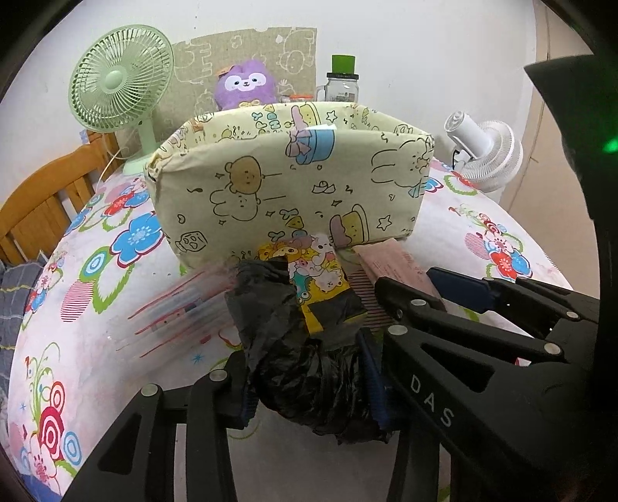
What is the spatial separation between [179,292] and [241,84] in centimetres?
47.6

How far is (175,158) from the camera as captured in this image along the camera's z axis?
0.331ft

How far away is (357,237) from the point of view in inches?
7.15

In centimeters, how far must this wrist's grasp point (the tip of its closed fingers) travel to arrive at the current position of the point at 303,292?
2.3

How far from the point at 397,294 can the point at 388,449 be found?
0.277 ft

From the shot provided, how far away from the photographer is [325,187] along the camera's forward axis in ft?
0.465

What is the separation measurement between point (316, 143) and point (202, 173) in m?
0.064

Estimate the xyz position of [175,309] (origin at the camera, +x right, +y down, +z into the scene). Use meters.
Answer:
(-0.084, 0.024, 0.128)

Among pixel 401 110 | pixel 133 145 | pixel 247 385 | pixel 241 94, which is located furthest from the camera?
pixel 401 110

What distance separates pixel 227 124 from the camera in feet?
0.686

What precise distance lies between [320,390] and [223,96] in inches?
21.68

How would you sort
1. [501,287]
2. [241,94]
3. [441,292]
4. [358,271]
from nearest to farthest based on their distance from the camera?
[501,287] → [441,292] → [358,271] → [241,94]

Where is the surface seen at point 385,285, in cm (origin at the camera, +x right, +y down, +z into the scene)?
(4.1, 0.8, 12.6)

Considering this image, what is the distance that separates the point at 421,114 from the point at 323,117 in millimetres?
614

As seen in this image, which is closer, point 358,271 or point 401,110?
point 358,271

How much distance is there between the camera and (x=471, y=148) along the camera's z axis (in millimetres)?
545

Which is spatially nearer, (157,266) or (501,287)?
(501,287)

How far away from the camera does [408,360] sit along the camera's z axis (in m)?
0.059

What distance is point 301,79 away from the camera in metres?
0.467

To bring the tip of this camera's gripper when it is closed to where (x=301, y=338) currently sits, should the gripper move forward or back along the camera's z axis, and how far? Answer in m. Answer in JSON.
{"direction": "back", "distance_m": 0.047}

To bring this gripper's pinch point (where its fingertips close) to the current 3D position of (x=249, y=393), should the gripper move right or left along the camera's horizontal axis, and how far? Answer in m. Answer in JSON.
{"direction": "left", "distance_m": 0.020}

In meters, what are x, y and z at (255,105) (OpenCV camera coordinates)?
(-0.113, -0.335, 0.390)

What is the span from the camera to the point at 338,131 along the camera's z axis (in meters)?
0.118

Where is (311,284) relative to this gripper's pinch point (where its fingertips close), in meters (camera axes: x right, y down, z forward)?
(0.000, -0.026, 0.009)

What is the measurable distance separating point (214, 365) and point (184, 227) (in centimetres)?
8.7

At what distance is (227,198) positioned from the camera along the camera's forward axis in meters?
0.128

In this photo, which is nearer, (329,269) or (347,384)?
(347,384)
